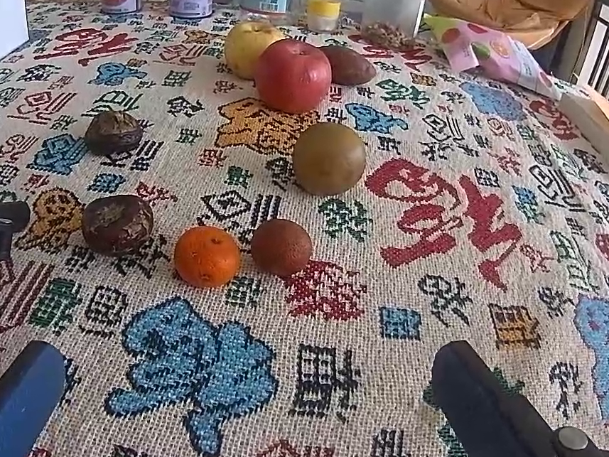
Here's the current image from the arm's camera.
Which one would be bigger if you held them side by side, the red apple or the green-brown round fruit seen at x=327, y=151?
Answer:
red apple
Where is the red apple relative to the small brown fruit seen at x=114, y=224 in the image, left or right?
Answer:
right
Consider the green-brown round fruit seen at x=327, y=151. Is the small brown fruit seen at x=114, y=224 to its right or its left in the image?
Answer:
left
Vertically in the frame, which direction is the green-brown round fruit seen at x=327, y=151 from the small brown fruit seen at x=114, y=224: down or up?
Answer:
up
which way does the red apple move in the image to get to the green-brown round fruit seen at x=327, y=151, up or down?
Answer:
down
